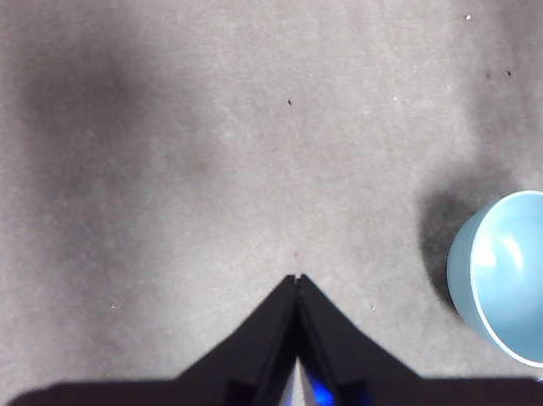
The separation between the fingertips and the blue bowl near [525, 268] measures 30.4 cm.
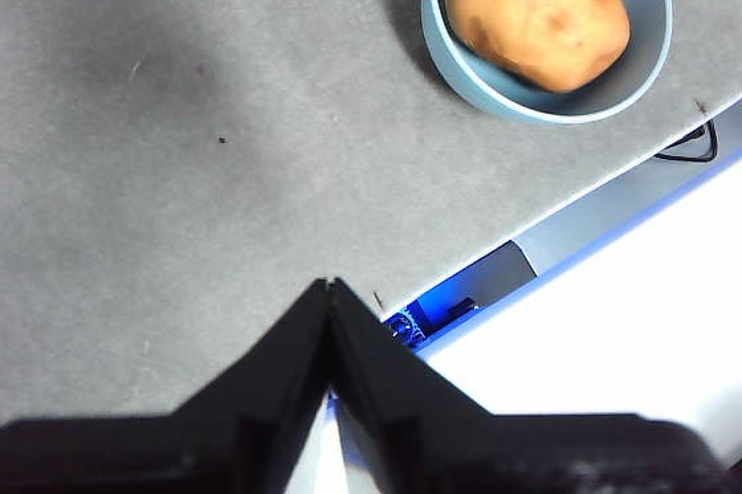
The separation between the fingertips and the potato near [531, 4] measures 19.5 cm.
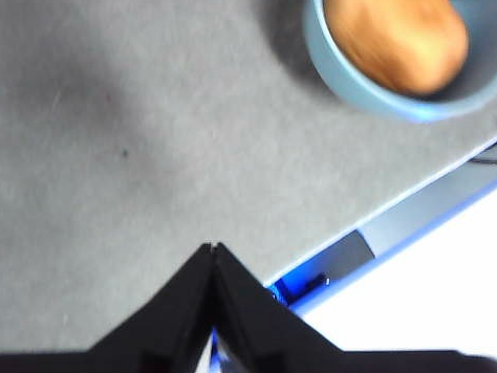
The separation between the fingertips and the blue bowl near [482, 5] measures 25.5 cm.
